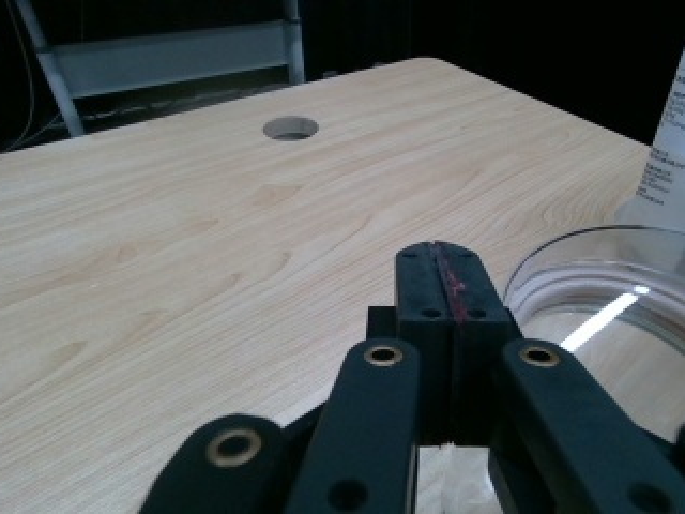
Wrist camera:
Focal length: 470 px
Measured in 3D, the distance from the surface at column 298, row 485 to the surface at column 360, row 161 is 13.6 in.
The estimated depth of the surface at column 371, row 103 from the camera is 18.3 in.
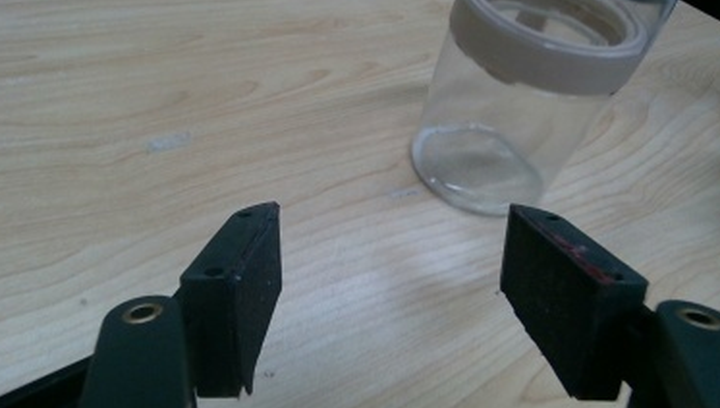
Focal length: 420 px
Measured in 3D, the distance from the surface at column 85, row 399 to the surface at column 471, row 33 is 6.8 in.
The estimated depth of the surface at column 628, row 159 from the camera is 10.7 in.
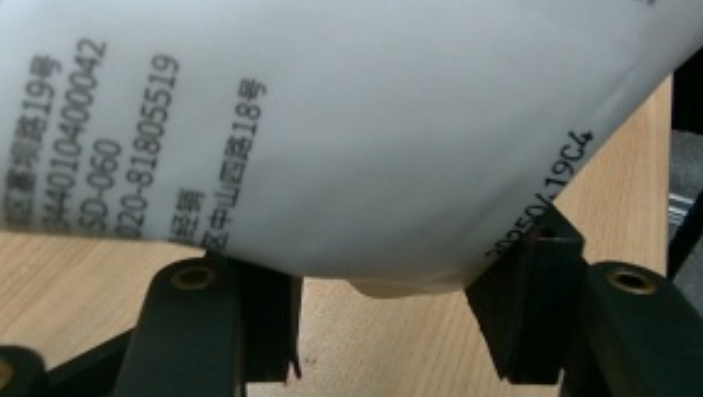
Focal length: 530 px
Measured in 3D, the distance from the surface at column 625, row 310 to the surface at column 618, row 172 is 6.8 in.
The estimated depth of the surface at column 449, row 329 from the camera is 6.6 in.
